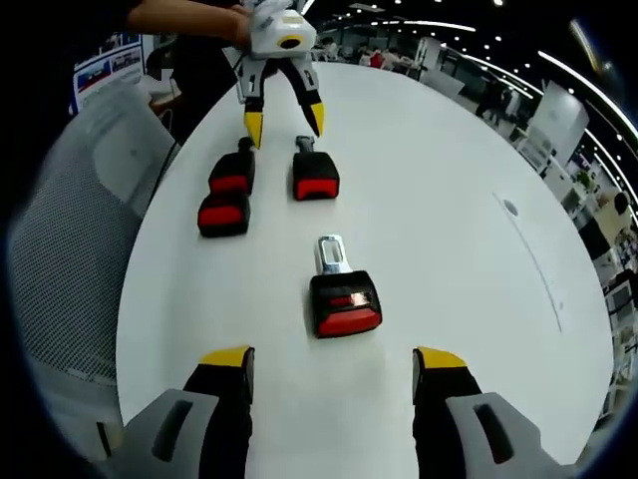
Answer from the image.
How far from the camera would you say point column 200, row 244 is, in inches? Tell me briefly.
The camera is 7.5 in from point column 200, row 244.
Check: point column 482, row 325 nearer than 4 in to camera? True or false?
false
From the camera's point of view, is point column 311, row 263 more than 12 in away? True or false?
false
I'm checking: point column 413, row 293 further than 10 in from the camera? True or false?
false
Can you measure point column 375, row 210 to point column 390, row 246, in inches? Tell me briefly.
My estimate is 2.0 in.
